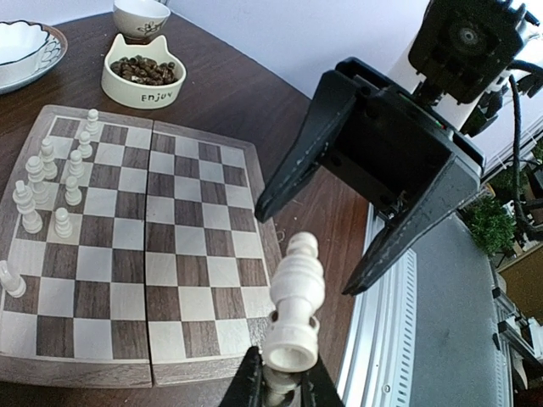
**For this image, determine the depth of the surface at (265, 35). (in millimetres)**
Approximately 626 millimetres.

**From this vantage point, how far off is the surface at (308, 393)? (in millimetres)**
The surface at (308, 393) sits about 62 millimetres away.

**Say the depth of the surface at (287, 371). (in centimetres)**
That's 7 centimetres.

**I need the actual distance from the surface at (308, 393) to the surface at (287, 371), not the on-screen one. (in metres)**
approx 0.01 metres

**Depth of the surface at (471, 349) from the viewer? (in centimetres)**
I'd estimate 43 centimetres.

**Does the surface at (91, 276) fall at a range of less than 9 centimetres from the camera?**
No.

